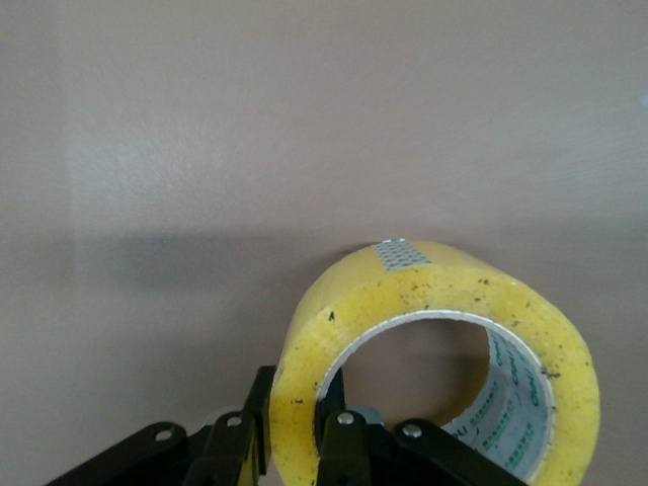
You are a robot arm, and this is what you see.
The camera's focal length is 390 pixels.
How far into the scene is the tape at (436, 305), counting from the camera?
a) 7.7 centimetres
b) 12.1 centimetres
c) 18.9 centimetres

b

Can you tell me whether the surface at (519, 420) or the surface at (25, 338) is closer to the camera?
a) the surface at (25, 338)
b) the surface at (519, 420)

b

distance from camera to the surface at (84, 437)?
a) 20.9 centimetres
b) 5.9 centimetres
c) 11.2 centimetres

a

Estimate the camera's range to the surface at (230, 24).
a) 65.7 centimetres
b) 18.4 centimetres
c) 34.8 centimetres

b

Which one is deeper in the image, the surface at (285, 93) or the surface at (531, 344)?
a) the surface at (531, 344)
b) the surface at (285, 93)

b

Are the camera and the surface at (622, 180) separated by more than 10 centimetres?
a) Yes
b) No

a

